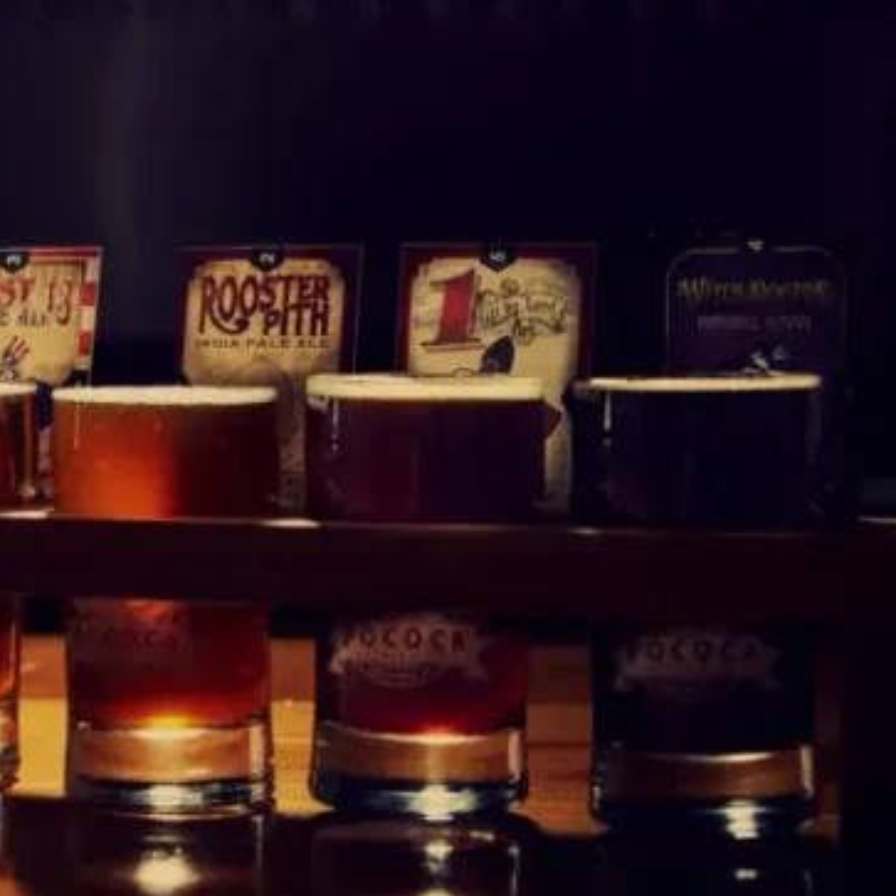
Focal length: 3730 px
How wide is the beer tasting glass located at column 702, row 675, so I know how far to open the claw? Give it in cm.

4.9

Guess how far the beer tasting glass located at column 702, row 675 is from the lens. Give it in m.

0.887

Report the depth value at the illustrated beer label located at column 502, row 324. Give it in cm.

94.4

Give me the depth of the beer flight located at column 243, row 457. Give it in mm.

917

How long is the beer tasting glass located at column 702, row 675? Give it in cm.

10.7

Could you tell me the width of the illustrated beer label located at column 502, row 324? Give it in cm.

5.5

